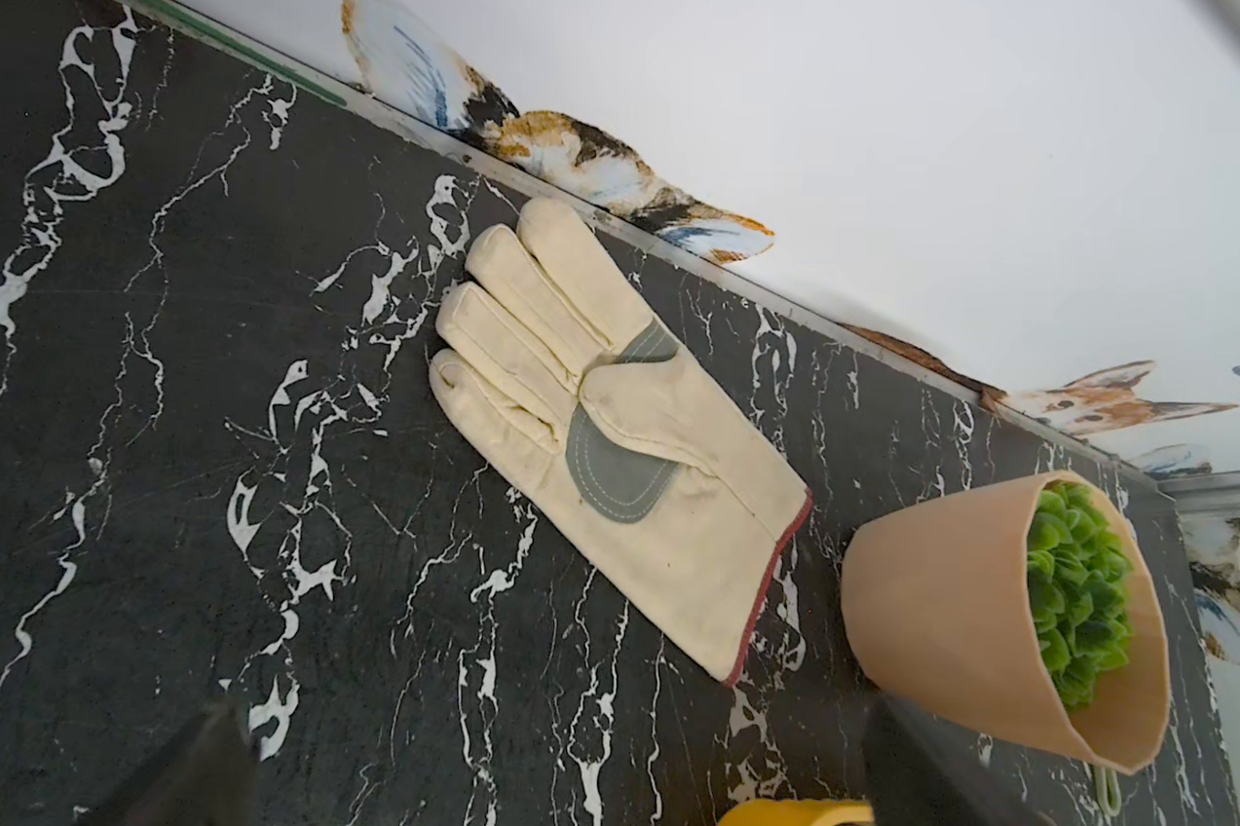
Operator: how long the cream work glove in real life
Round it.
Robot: Approx. 24 cm.
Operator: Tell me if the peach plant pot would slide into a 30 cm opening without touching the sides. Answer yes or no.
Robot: Yes.
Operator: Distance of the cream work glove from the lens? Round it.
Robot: Approx. 34 cm.
